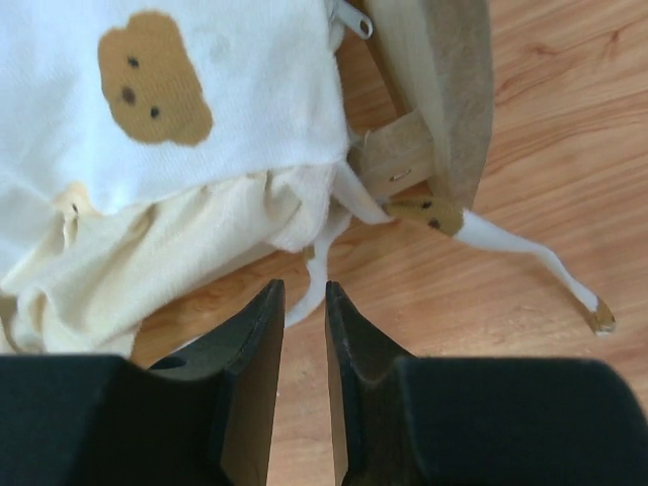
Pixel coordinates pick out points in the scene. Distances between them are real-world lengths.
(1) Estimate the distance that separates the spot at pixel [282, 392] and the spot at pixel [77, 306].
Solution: 6.4 in
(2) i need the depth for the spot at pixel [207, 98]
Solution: 4.9 in
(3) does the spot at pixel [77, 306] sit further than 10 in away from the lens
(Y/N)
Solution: N
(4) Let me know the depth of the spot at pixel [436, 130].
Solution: 4.6 in
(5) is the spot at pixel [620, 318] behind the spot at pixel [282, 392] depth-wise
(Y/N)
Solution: N
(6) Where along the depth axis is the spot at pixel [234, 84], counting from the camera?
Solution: 4.8 in
